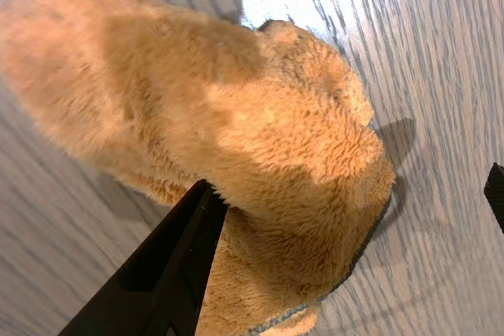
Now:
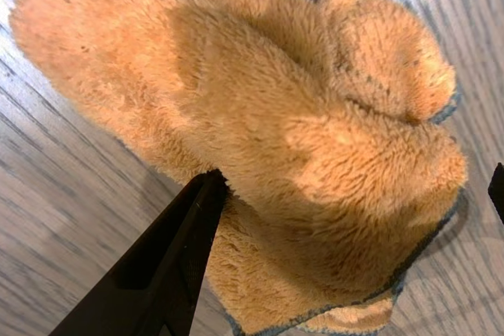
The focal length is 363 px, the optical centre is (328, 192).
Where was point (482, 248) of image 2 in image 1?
[390, 268]
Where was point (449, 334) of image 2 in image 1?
out of view
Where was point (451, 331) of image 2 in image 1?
out of view
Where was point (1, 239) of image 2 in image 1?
out of view
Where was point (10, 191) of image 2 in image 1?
out of view
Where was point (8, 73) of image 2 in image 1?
out of view
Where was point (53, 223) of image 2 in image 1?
out of view
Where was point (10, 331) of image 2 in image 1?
out of view
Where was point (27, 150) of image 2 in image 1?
out of view
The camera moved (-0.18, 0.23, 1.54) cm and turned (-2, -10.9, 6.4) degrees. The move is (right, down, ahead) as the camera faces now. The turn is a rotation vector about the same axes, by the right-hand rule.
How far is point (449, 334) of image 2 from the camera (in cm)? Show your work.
In image 1: out of view, so can't triangulate
Depth by eye ~ 20.7 cm
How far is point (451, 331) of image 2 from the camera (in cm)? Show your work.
In image 1: out of view, so can't triangulate
Depth by eye ~ 20.6 cm
